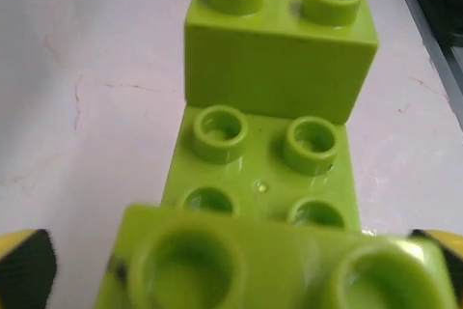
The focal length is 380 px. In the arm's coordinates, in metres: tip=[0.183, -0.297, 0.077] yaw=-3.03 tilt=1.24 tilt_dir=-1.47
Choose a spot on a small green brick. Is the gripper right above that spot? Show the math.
Small green brick: pixel (236, 164)
Going straight down, the gripper lands at: (229, 249)
Offset right in the picture: about 0.000 m
Offset up in the picture: about 0.000 m
Picture right, in the arm's axes = (cos(yaw), sin(yaw)) = (cos(-3.03), sin(-3.03)) = (-0.994, -0.111)
Picture up, in the arm's axes = (-sin(yaw), cos(yaw)) = (0.111, -0.994)
Move = offset right * picture right + offset up * picture up = 0.000 * (-0.994, -0.111) + 0.000 * (0.111, -0.994) = (0.000, 0.000) m
New position = tip + move = (0.183, -0.297) + (0.000, 0.000) = (0.183, -0.297) m
Distance to move = sqrt(0.000^2 + 0.000^2) = 0.000 m
Lined up (within 0.02 m)? 0.000 < 0.02, so yes
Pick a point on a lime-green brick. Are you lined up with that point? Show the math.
Lime-green brick: pixel (282, 42)
Going straight down, the gripper lands at: (229, 249)
Offset right in the picture: about 0.007 m
Offset up in the picture: about 0.011 m
Picture right, in the arm's axes = (cos(yaw), sin(yaw)) = (cos(-3.03), sin(-3.03)) = (-0.994, -0.111)
Picture up, in the arm's axes = (-sin(yaw), cos(yaw)) = (0.111, -0.994)
Move = offset right * picture right + offset up * picture up = 0.007 * (-0.994, -0.111) + 0.011 * (0.111, -0.994) = (-0.006, -0.012) m
New position = tip + move = (0.183, -0.297) + (-0.006, -0.012) = (0.177, -0.309) m
Distance to move = sqrt((-0.006)^2 + (-0.012)^2) = 0.013 m
Lined up (within 0.02 m)? 0.013 < 0.02, so yes
